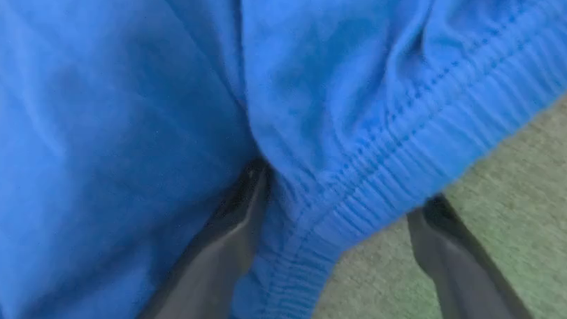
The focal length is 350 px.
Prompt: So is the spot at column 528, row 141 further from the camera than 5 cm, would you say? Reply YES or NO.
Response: YES

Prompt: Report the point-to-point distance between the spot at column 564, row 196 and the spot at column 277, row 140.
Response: 7.9 cm

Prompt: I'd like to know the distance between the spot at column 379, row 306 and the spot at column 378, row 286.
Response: 0.6 cm

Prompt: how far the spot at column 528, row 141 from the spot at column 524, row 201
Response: 1.6 cm

